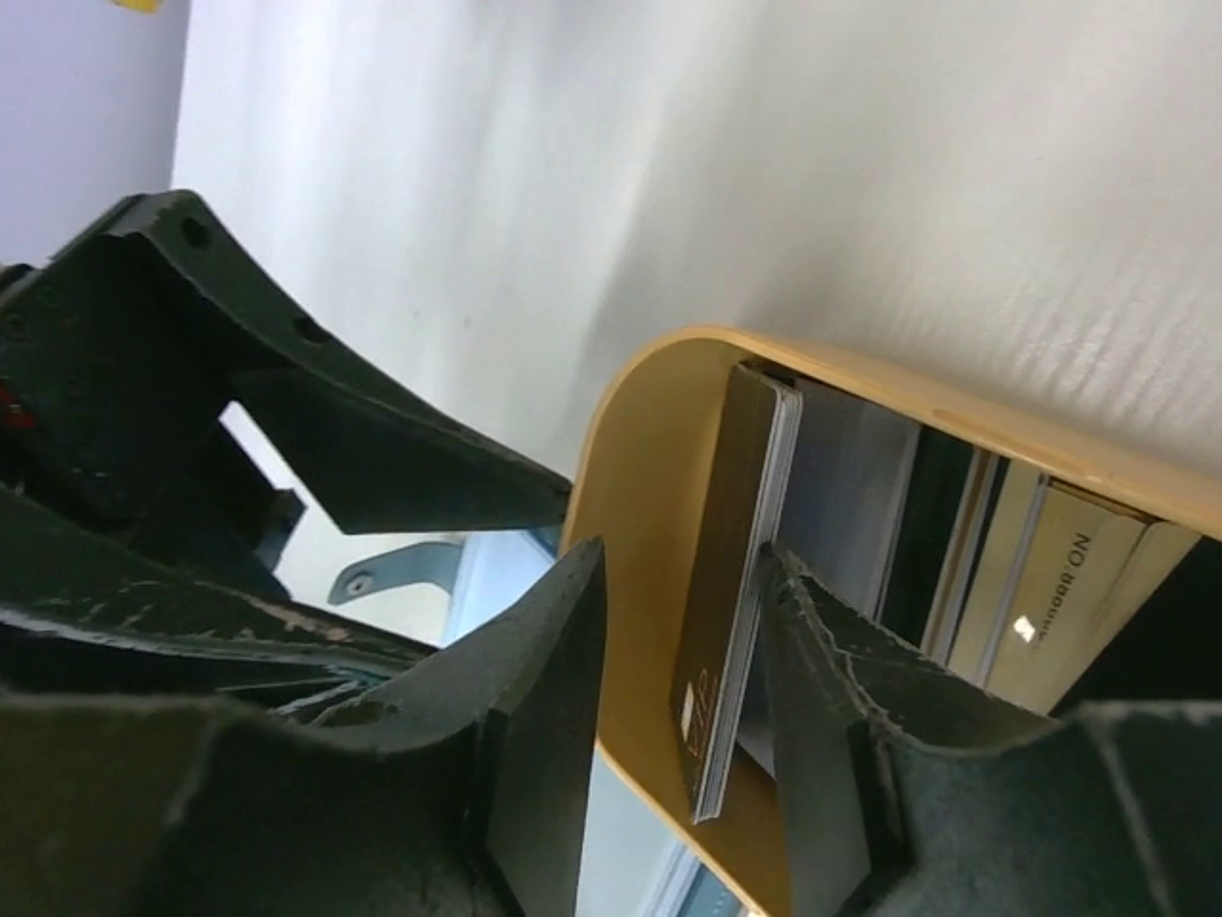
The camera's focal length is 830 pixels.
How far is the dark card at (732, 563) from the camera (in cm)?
17.1
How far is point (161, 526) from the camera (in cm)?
18.6
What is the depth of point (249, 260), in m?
0.20
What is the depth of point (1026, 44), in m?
0.16
